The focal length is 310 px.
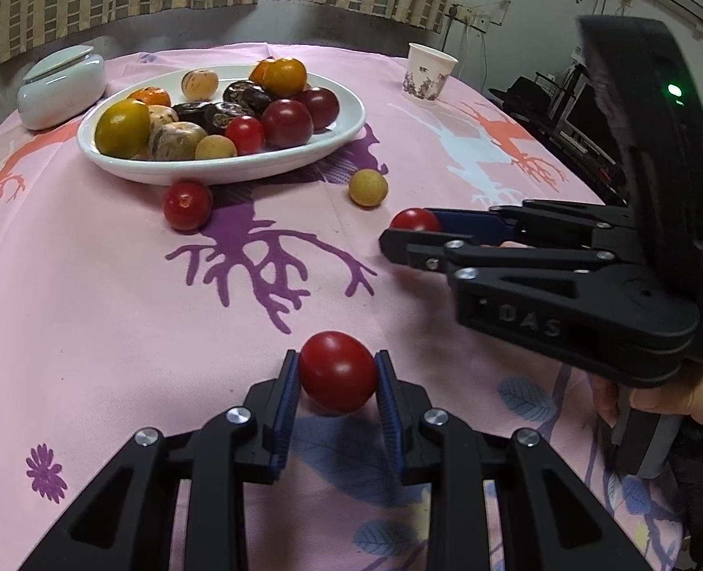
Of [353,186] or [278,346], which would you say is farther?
[353,186]

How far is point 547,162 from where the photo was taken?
13.78 inches

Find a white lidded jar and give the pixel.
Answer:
(62, 86)

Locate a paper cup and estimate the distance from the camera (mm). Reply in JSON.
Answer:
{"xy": [429, 72], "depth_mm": 337}

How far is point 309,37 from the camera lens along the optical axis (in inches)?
30.67

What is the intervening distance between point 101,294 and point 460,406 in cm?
18.8

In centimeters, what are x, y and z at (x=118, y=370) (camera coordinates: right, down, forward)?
(-10.1, 3.8, 10.3)

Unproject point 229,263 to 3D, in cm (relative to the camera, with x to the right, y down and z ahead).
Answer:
(-6.3, -1.2, 15.2)

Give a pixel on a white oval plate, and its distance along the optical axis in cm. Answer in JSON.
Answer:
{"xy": [235, 174], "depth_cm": 16.1}

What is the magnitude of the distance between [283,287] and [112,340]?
90 millimetres

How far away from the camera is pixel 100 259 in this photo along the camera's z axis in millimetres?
131

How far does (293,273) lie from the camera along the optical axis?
15.7 cm

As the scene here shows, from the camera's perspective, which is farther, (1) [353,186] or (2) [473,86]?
(2) [473,86]

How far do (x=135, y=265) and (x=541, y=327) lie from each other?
181 millimetres

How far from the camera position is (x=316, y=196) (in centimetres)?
19.9

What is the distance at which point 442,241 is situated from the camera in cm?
13.4

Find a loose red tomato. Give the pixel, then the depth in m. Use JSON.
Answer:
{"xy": [187, 205], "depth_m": 0.145}

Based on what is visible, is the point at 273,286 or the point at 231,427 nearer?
the point at 231,427

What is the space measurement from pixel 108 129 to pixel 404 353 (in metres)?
0.212

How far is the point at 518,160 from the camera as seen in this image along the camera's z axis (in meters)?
0.326

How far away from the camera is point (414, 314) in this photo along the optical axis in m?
0.160

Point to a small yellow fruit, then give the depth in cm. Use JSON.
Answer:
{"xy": [367, 188], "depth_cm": 19.2}
